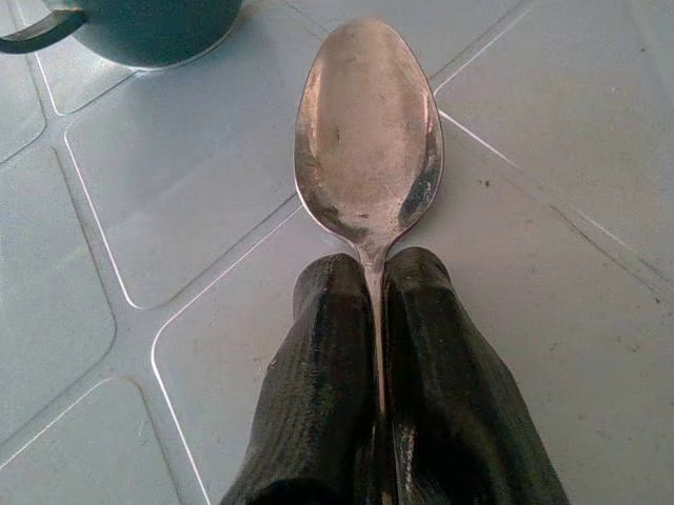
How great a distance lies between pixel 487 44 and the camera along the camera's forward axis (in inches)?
5.47

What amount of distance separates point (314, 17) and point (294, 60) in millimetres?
22

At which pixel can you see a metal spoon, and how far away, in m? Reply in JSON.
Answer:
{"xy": [368, 137], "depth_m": 0.117}

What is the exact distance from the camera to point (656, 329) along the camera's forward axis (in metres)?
0.094

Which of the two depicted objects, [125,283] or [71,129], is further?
[71,129]

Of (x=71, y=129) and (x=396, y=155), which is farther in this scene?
(x=71, y=129)

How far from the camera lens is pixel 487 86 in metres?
0.131

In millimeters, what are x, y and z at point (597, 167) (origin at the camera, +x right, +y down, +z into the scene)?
(70, -21, 114)

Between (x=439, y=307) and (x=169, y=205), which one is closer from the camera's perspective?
(x=439, y=307)

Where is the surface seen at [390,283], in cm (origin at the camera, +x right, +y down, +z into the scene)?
(1.1, 0.7, 8.5)

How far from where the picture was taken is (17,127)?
161 millimetres

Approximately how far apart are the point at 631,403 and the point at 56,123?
0.646 feet

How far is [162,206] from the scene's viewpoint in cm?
13.2

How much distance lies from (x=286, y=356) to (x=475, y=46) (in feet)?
0.400

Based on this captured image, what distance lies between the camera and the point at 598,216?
0.353 ft

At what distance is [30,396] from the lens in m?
0.110

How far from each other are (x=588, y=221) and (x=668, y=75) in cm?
5.4

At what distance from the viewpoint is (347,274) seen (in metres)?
0.087
